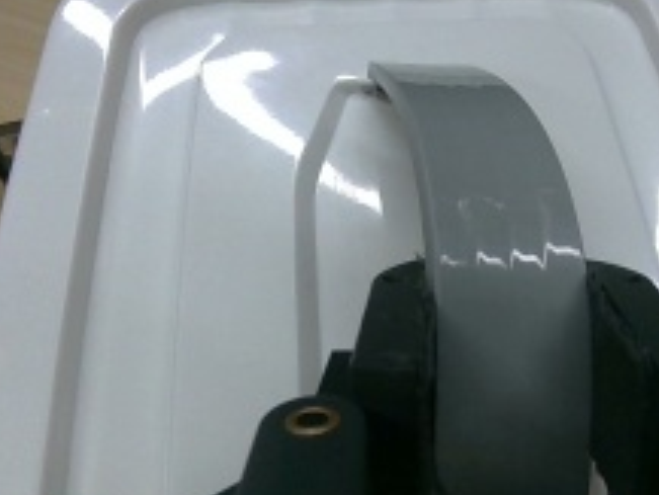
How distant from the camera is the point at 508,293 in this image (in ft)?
0.303

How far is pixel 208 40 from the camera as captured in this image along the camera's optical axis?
0.237 metres

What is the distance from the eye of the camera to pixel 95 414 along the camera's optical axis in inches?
7.02

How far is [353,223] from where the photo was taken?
0.625ft

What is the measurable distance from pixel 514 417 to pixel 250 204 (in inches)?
5.05

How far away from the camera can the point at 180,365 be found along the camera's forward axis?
0.182 meters

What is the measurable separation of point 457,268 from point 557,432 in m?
0.027

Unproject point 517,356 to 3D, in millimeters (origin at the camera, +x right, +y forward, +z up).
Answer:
(26, 90, -15)

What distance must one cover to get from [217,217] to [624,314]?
0.140 metres

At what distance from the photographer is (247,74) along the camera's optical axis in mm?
226

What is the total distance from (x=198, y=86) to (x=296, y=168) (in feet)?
0.160

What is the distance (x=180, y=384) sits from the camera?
0.180 m

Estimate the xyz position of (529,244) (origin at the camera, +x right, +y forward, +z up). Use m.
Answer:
(0.031, 0.098, 0.001)

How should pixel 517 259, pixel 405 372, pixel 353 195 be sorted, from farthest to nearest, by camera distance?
pixel 353 195, pixel 517 259, pixel 405 372

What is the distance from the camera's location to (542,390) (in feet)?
0.289

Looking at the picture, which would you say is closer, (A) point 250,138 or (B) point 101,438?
(B) point 101,438

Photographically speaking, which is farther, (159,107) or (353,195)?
(159,107)

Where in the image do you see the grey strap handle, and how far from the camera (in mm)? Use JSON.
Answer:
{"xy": [490, 211], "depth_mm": 104}
